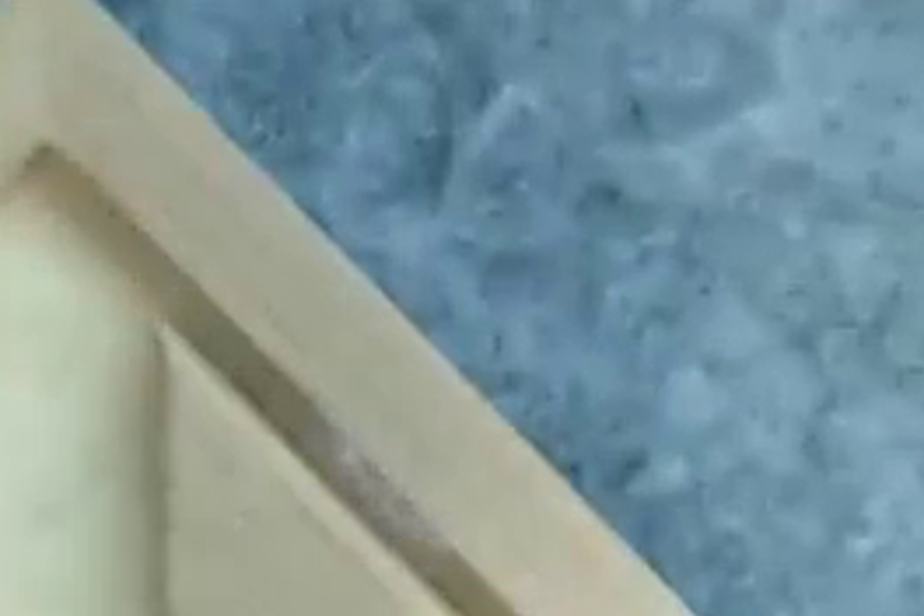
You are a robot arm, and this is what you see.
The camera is 12.6 centimeters above the tabletop.
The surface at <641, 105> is 0.0 centimeters above the tabletop.
